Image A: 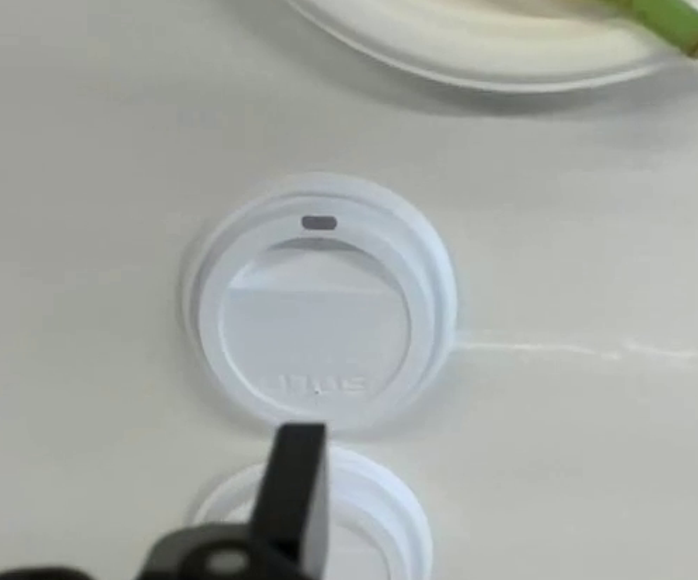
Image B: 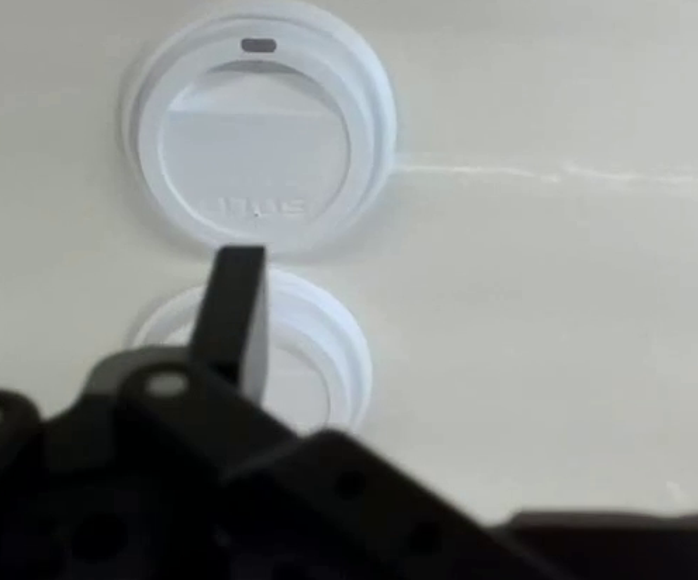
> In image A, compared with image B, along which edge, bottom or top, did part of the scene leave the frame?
Bottom
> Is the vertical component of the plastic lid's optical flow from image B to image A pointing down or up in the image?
Down
